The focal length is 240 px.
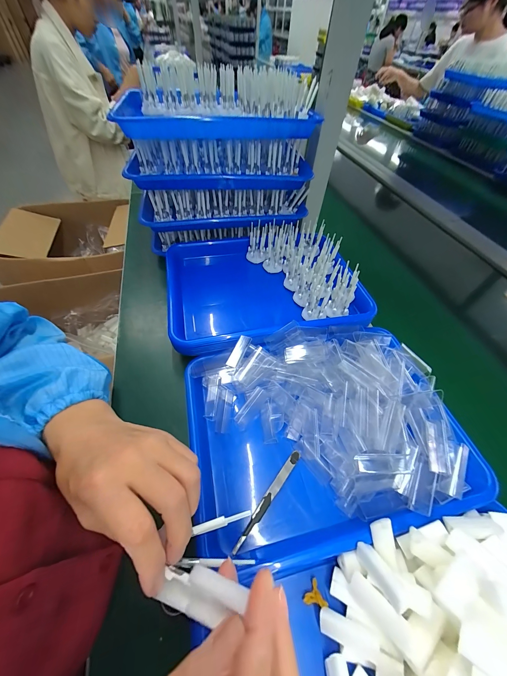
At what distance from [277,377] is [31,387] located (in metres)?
0.270

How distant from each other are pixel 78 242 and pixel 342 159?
1.492 m

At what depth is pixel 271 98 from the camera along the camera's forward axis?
0.427m

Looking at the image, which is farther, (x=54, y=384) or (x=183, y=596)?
(x=54, y=384)

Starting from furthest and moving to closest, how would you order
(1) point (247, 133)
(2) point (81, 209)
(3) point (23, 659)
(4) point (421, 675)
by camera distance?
1. (2) point (81, 209)
2. (1) point (247, 133)
3. (4) point (421, 675)
4. (3) point (23, 659)

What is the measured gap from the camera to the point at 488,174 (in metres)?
0.879

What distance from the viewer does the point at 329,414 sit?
30.8 cm

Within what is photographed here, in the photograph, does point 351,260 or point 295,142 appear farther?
point 351,260

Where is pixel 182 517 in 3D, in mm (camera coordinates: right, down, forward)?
(-49, 126, 169)

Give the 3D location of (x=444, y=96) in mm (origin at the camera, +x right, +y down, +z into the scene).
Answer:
(836, -1056, 1061)

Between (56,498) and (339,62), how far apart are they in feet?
2.086

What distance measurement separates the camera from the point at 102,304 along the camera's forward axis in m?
0.866

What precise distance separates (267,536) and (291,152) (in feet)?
1.924

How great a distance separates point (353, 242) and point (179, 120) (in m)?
0.984

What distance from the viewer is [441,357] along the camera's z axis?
115.9cm

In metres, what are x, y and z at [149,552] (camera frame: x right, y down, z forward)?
(-0.066, 0.136, 0.154)

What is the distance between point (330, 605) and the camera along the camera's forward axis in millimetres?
224

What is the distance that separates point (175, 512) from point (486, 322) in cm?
137.5

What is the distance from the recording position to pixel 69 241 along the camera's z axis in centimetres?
112.0

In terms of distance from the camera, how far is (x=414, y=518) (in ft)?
0.806

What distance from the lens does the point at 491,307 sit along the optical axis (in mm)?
1006

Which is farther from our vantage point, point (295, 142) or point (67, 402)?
point (295, 142)

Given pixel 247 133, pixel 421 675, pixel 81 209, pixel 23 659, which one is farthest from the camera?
pixel 81 209
